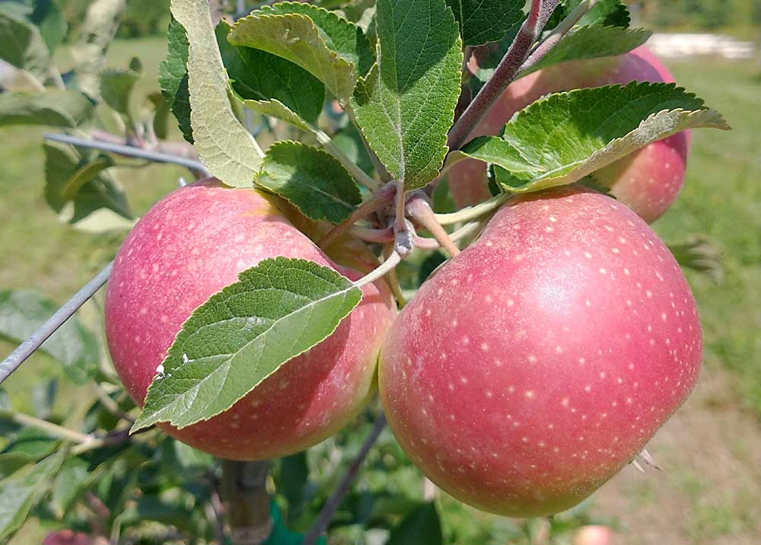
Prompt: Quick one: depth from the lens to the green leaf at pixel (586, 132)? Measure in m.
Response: 0.275

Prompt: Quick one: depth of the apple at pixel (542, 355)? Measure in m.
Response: 0.253

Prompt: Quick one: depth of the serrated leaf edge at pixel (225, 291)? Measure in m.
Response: 0.241

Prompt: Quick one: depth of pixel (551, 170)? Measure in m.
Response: 0.274

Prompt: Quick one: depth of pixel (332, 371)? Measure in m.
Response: 0.271

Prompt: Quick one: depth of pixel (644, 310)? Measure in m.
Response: 0.261

